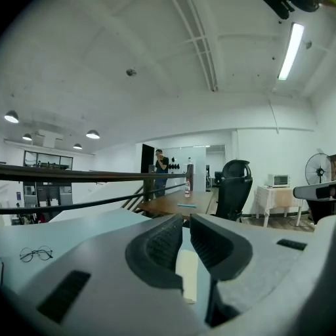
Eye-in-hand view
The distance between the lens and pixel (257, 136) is 5.5 ft.
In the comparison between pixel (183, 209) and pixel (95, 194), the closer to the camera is pixel (183, 209).
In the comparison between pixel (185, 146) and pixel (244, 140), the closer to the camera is pixel (244, 140).
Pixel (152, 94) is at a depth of 9.2 ft.
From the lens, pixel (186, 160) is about 14.4 ft away.
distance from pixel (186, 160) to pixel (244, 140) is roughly 9.0 ft
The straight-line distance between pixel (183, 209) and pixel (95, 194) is 6.5 ft.
